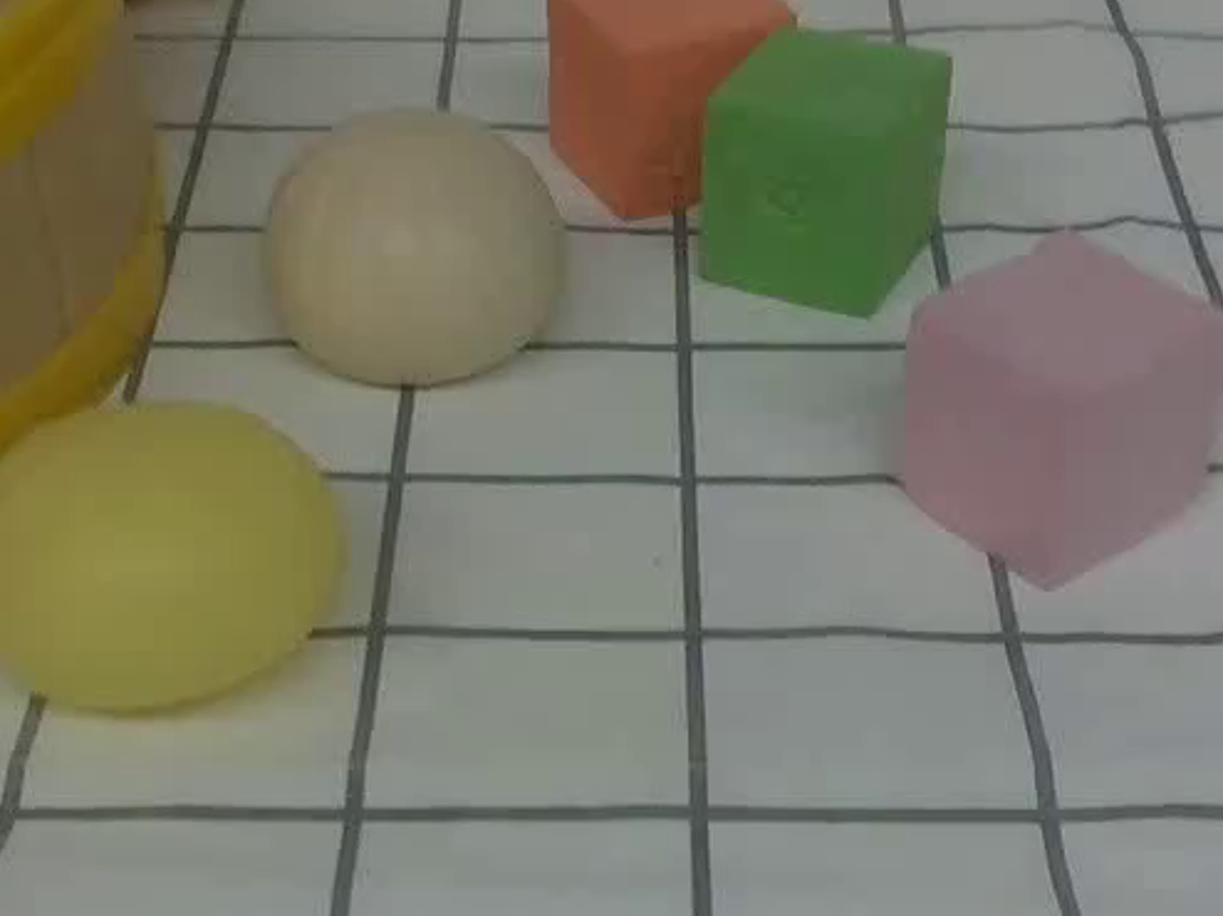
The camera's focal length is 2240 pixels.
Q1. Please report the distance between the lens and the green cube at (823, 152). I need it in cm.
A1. around 38.1 centimeters

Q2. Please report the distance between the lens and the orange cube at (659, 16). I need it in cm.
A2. around 40.1 centimeters

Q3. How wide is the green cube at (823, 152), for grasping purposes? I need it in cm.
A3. around 4.2 centimeters

